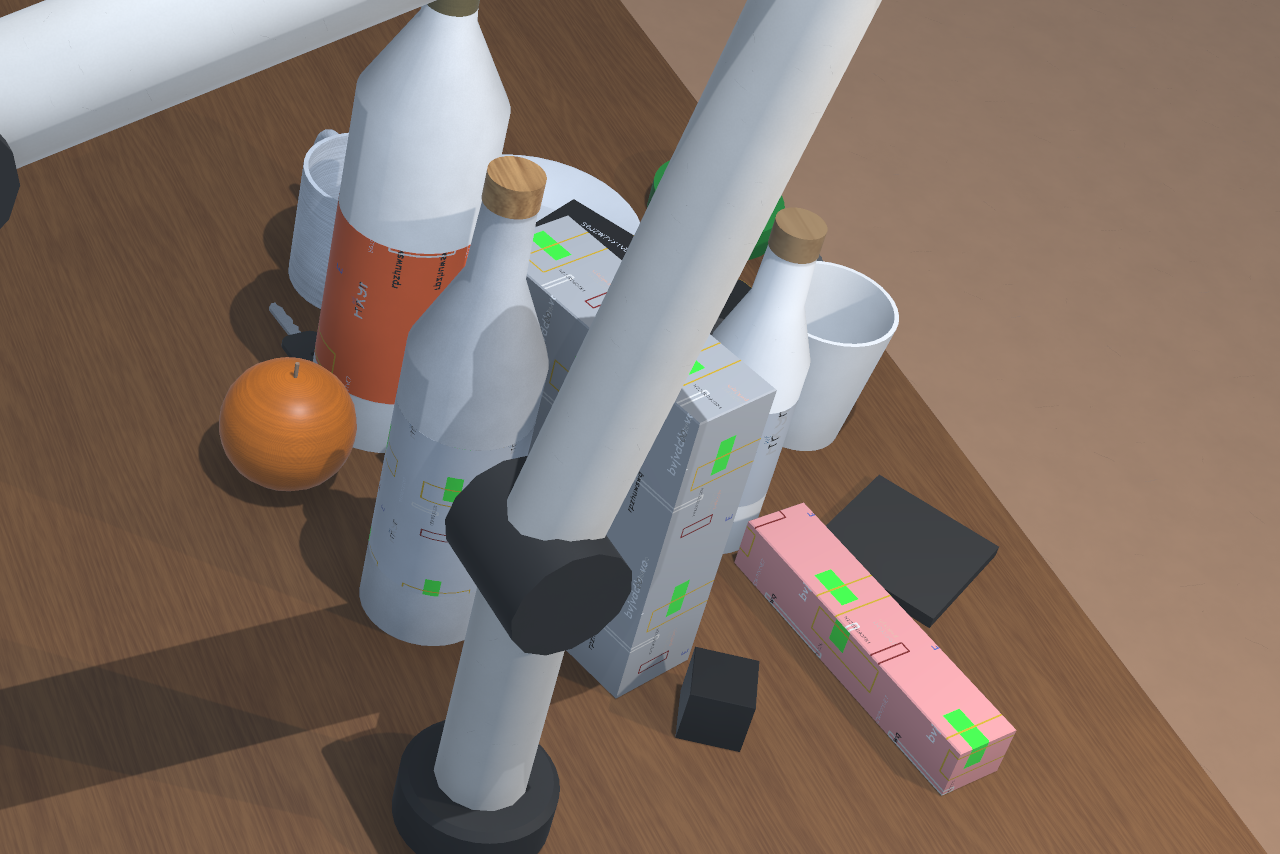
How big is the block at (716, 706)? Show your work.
True size ≈ 5.1 cm
Edge pixels: (708, 744), (728, 654)
Apparent size = sqrt((728 - 708)^2 + (744 - 654)^2) = 92 px
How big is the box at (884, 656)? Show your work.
True size ≈ 20.6 cm
Edge pixels: (760, 517), (988, 773)
Apparent size = sqrt((988 - 760)^2 + (773 - 517)^2) = 343 px
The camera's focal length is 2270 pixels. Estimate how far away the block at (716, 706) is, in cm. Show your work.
Depth = focal length * true size / apparent size = 2270 * 5.1 / 92 = 125.8 cm
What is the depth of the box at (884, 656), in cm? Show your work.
Depth = focal length * true size / apparent size = 2270 * 20.6 / 343 = 136.3 cm
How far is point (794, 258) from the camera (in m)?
1.27
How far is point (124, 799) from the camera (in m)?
1.16
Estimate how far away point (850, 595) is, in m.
1.34
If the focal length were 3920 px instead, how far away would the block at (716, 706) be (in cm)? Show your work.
Depth = focal length * true size / apparent size = 3920 * 5.1 / 92 = 217.3 cm
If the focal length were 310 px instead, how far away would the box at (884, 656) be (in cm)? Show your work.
Depth = focal length * true size / apparent size = 310 * 20.6 / 343 = 18.6 cm
